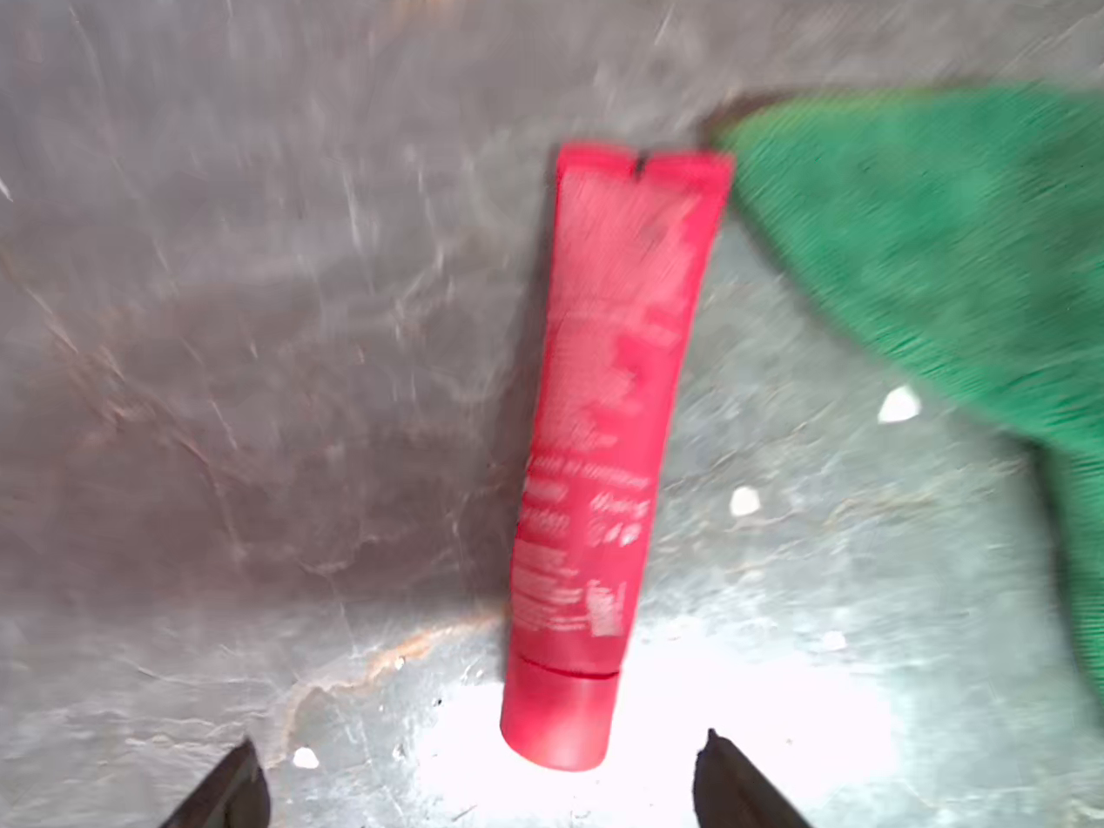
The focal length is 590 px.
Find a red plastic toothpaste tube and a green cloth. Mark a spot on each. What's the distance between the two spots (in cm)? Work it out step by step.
Red plastic toothpaste tube: at (640, 212), depth ≈ 15.1 cm
Green cloth: at (1070, 252), depth ≈ 15.7 cm
Offset in the image plane ≈ 11.8 cm
Depth offset = 15.7 - 15.1 = 0.6 cm
Total distance = √(offset in the image plane² + depth offset²) = √(11.8² + 0.6²) = 11.8 cm
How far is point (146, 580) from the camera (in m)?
0.172
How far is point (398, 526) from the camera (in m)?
0.169
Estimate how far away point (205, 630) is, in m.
0.172
